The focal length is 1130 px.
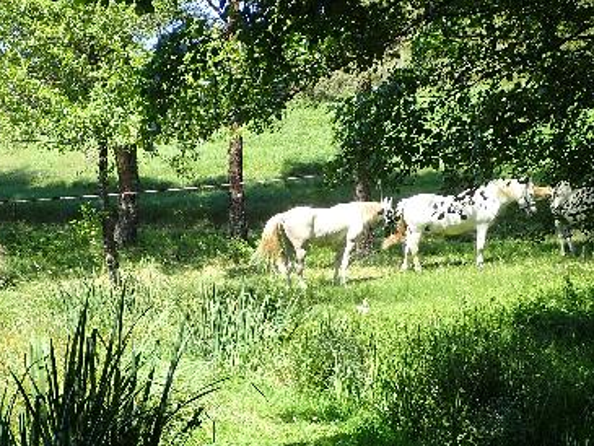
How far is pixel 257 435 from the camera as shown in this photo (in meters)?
9.40

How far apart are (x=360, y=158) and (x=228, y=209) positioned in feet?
66.5

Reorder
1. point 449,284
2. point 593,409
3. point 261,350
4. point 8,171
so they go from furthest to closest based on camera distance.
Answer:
1. point 8,171
2. point 449,284
3. point 261,350
4. point 593,409

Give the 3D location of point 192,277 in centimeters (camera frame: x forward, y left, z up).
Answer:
(1952, 180, -95)

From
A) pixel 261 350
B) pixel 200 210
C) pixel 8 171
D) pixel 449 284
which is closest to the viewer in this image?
pixel 261 350

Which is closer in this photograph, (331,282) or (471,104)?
(471,104)

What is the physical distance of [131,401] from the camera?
706 centimetres

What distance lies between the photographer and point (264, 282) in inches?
714

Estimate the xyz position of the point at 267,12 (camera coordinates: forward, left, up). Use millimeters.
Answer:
(6943, 180, 1285)

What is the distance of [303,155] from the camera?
3367cm

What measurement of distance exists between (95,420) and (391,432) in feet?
10.4

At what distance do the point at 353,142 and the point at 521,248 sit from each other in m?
12.8

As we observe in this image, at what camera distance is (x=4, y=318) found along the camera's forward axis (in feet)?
51.4

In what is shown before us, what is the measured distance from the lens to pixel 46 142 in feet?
69.7

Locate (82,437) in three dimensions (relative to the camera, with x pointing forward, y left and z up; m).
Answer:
(6.41, 1.23, -1.22)

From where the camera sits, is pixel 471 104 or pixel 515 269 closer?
pixel 471 104

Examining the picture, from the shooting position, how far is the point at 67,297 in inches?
584

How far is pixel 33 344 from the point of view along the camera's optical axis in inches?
425

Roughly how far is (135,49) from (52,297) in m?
5.76

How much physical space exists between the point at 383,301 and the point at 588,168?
21.4 ft

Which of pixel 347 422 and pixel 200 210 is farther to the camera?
pixel 200 210

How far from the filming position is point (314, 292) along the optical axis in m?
17.1

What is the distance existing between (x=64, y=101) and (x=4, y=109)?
5.12ft
